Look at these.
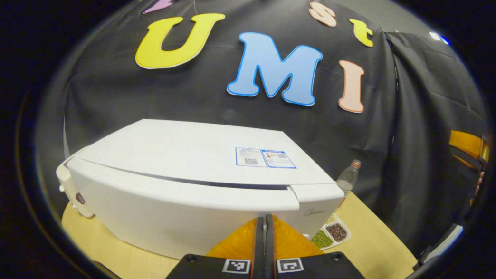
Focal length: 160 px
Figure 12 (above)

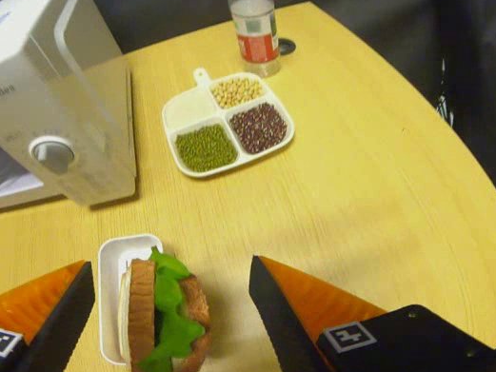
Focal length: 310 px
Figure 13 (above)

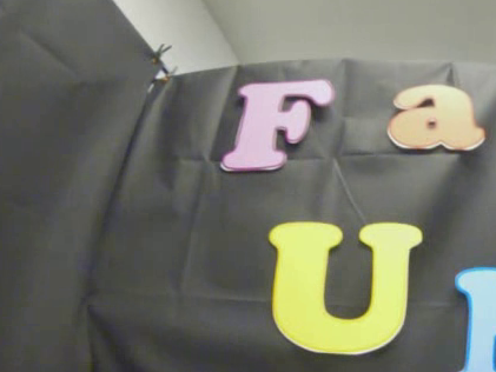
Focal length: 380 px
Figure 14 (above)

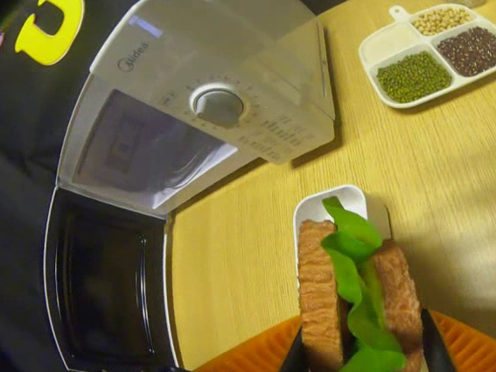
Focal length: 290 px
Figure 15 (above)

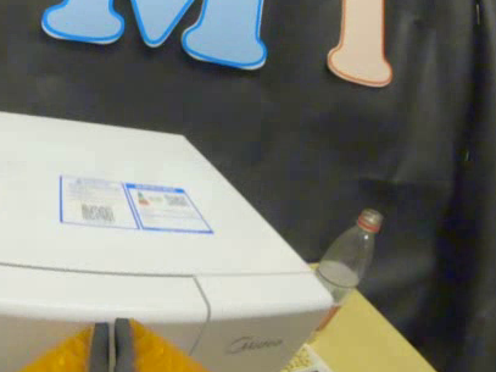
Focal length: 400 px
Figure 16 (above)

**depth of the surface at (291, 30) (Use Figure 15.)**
28.8 centimetres.

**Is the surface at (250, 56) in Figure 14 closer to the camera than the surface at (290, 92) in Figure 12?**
No.

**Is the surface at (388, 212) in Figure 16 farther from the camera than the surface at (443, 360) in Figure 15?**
Yes.

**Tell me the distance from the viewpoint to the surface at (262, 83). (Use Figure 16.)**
62.8 centimetres.

